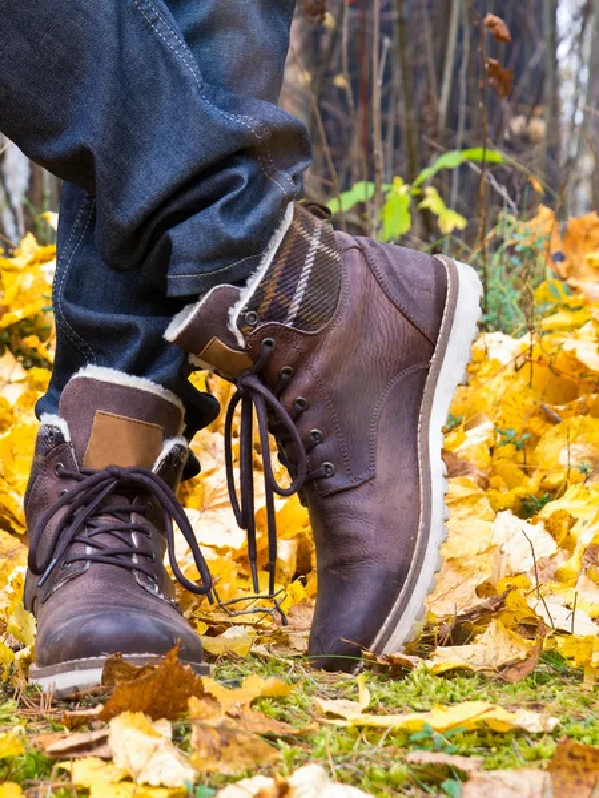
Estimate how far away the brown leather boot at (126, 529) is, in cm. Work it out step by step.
Opposite edges: (75, 373), (100, 682)
Real span ≈ 19.1 cm
Span in pixels = √((100 - 75)² + (682 - 373)²) = 310 px
Focal length ≈ 2350 px
Depth = focal length · real span / span in pixels = 2350 · 19.1 / 310 = 144.8 cm
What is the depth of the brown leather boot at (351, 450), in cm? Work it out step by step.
Opposite edges: (319, 214), (319, 666)
Real span ≈ 28.1 cm
Span in pixels = 666 - 214 = 452 px
Depth = focal length · real span / span in pixels = 2350 · 28.1 / 452 = 146.1 cm
